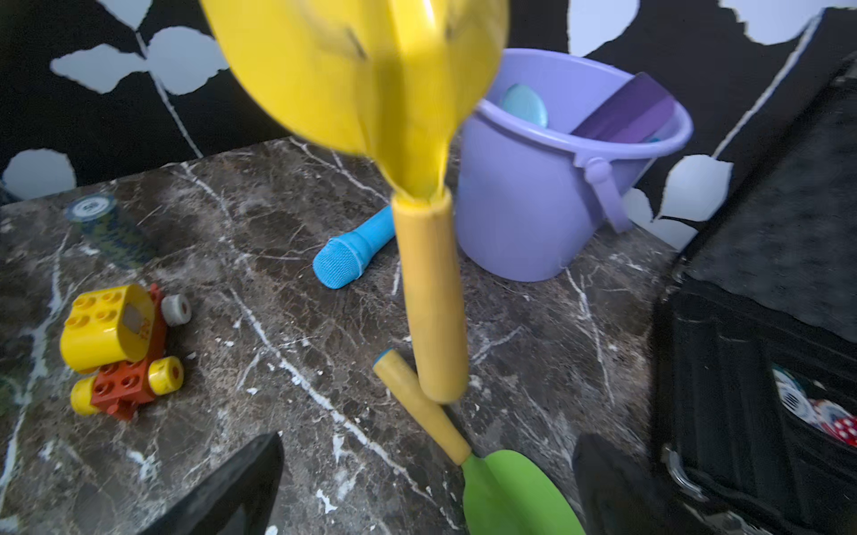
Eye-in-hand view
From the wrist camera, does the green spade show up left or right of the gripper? Right.
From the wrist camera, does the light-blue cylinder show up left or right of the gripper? Left.
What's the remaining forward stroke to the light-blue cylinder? 229 millimetres.
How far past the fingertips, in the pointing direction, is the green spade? 74 millimetres.
